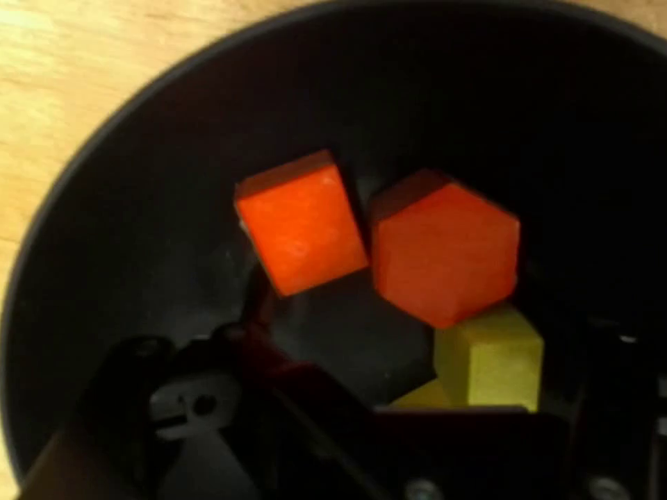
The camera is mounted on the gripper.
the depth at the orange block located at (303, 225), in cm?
13.5 centimeters from the camera.
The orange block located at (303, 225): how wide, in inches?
My estimate is 1.1 inches.
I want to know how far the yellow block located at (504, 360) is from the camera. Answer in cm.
13.2 centimeters from the camera.
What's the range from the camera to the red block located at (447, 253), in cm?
About 13.2 centimeters.
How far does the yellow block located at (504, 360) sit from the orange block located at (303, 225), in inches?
The distance is about 2.5 inches.
